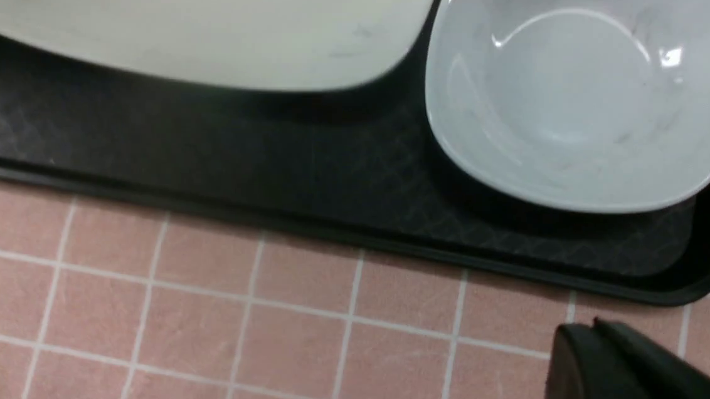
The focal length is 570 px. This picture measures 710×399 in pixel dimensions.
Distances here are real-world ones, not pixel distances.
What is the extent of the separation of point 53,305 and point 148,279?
48 mm

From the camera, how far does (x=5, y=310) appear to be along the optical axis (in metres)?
0.29

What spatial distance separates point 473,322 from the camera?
0.842 feet

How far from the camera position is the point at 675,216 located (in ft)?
0.82

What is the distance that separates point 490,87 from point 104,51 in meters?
0.18

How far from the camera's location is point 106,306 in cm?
28.0

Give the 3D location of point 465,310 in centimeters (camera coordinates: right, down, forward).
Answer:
(5.1, 5.1, 25.8)

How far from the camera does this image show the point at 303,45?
279 millimetres

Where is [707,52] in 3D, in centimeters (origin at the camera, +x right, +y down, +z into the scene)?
(15.4, -6.4, 24.5)

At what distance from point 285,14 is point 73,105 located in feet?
0.38

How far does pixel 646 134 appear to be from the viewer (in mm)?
253

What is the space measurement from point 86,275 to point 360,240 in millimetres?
136

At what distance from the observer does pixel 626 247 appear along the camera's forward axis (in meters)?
0.25

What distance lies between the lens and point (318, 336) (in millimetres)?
265

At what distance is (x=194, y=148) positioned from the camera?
0.28 metres

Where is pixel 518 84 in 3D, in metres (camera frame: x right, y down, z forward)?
(0.078, -0.055, 0.269)

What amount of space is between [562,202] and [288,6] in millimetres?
161

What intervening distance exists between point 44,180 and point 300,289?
134 millimetres
